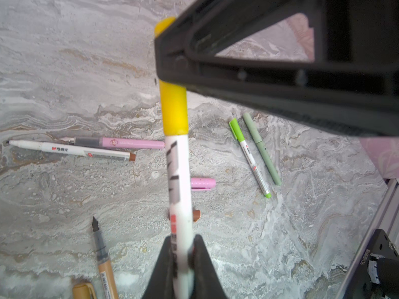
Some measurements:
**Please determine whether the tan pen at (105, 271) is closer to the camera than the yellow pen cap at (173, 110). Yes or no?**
No

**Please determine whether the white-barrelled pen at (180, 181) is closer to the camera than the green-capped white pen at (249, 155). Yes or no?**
Yes

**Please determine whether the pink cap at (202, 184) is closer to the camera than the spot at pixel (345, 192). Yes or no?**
Yes

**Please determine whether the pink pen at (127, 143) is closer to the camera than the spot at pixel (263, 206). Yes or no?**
Yes

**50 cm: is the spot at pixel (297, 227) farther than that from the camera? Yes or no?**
No

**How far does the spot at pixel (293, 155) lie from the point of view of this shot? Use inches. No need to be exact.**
About 15 in.

